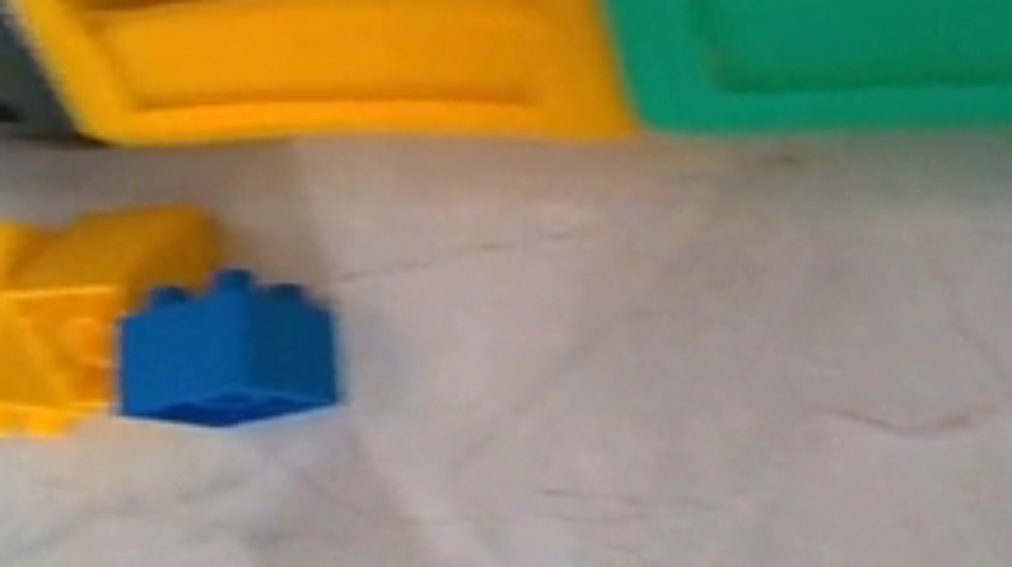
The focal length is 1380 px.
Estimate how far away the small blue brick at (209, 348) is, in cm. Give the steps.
True size ≈ 4.1 cm
Edge pixels: (117, 348), (334, 348)
Size in pixels = 334 - 117 = 217 px
Depth = focal length · true size / size in pixels = 1380 · 4.1 / 217 = 26.1 cm
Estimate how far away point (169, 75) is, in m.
0.262
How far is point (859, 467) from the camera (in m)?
0.230
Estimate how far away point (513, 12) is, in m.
0.224
